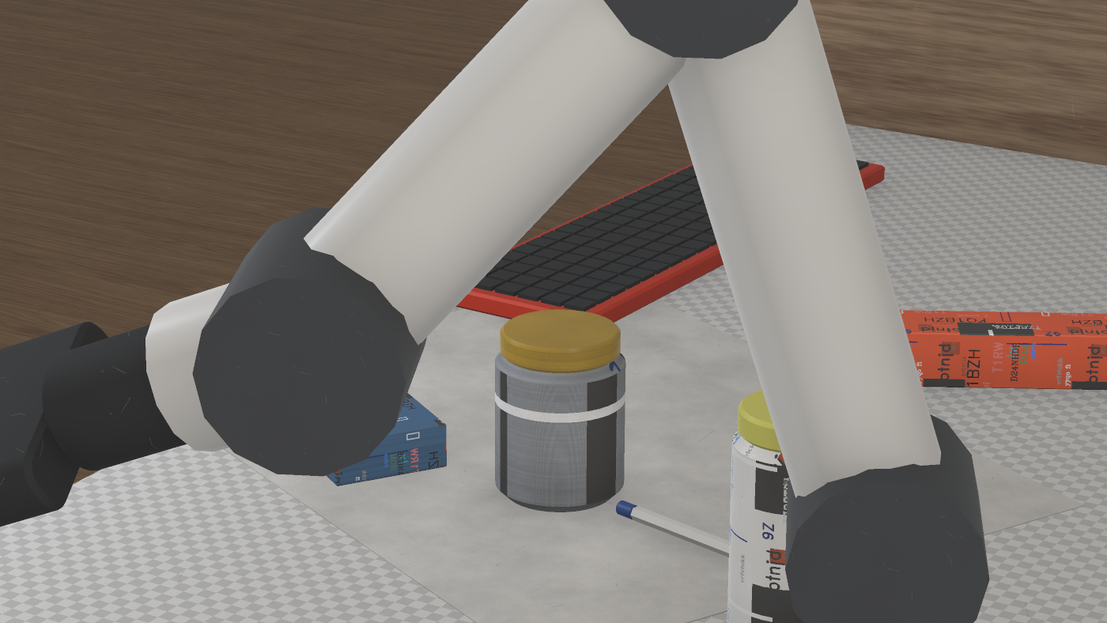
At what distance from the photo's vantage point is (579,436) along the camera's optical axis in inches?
65.38

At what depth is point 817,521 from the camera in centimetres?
133.7

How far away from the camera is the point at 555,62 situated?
4.171 ft

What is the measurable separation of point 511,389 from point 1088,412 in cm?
40.2

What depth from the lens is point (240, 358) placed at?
1.268 metres

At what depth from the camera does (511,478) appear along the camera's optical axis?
168.1 cm

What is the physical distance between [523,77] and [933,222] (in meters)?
0.977

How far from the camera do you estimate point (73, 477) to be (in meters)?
1.358

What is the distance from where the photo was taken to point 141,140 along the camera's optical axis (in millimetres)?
5271

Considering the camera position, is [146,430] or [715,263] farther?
[715,263]

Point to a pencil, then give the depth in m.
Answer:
(673, 527), 1.646 m

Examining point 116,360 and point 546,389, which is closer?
point 116,360

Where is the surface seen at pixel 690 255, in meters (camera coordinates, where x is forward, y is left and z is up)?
(2.075, -0.098, 0.040)

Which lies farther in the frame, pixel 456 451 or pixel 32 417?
pixel 456 451

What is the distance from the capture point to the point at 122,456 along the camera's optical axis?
1.352 m

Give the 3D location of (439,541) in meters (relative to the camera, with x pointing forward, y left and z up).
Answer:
(1.642, 0.065, -0.130)

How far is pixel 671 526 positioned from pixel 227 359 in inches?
17.49
